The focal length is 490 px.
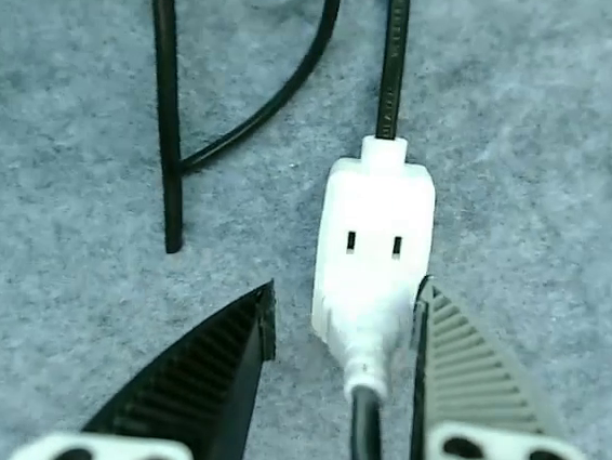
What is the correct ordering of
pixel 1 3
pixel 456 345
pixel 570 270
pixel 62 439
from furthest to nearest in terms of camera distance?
1. pixel 570 270
2. pixel 1 3
3. pixel 456 345
4. pixel 62 439

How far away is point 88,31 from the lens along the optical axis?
0.407 ft

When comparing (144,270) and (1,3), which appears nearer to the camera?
(1,3)

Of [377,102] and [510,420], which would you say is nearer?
[510,420]

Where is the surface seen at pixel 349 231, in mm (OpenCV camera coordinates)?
(12, 0, 128)

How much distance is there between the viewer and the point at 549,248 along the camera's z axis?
5.78 inches

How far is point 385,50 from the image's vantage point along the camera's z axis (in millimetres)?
123

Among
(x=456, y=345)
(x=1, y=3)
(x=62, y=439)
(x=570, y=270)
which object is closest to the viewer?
(x=62, y=439)

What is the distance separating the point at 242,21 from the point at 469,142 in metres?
0.068

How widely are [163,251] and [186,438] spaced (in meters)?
0.076

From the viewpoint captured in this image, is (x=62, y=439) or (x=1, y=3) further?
(x=1, y=3)

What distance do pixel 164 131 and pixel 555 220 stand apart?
0.113 metres

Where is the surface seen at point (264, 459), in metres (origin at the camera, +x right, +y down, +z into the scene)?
(-0.016, 0.087, 0.187)

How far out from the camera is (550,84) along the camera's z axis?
12.8 centimetres

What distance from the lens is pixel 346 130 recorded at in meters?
0.133

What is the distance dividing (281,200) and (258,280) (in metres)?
0.028

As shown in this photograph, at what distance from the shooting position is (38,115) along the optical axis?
133 millimetres

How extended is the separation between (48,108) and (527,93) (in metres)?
0.127

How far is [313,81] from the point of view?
5.04 inches

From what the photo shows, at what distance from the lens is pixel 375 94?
129mm

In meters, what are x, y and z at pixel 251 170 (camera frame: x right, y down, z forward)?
(-0.015, -0.017, 0.138)

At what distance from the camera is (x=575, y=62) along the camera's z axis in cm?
12.5

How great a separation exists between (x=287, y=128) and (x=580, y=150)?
0.081m
